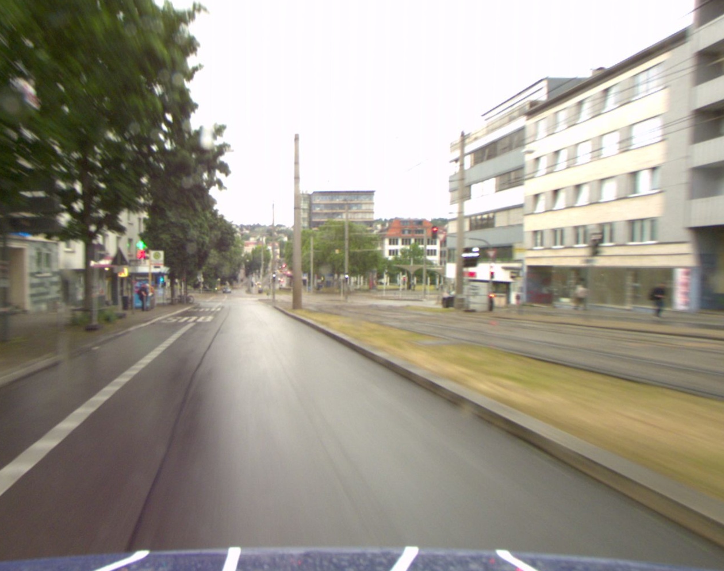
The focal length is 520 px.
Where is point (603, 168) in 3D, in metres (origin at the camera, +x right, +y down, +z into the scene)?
(14.04, -7.25, 37.09)

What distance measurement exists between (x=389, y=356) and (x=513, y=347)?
12.4 ft

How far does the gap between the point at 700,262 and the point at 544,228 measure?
13.3 m

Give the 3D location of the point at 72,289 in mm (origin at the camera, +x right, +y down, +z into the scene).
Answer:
(-17503, 255, 28322)

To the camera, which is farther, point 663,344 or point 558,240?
point 558,240

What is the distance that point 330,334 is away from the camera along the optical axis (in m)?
15.1

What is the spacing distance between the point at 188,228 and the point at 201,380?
3231 cm

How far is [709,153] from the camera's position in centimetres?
2926

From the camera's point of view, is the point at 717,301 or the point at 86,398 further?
the point at 717,301

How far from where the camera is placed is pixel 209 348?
12.8m

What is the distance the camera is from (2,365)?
29.6 ft

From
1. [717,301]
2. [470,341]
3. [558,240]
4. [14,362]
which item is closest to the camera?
[14,362]

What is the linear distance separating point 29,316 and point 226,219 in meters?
31.3

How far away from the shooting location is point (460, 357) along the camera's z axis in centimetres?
1065

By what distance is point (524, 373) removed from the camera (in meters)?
9.20

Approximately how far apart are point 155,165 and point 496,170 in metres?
37.8

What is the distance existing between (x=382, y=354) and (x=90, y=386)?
5709mm

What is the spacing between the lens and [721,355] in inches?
500

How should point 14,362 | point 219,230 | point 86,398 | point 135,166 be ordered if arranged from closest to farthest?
point 86,398 → point 14,362 → point 135,166 → point 219,230

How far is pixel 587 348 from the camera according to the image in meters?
13.4

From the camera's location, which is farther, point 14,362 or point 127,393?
point 14,362

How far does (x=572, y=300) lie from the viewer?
1634 inches

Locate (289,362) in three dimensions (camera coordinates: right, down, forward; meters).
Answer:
(-1.57, 1.57, 10.52)
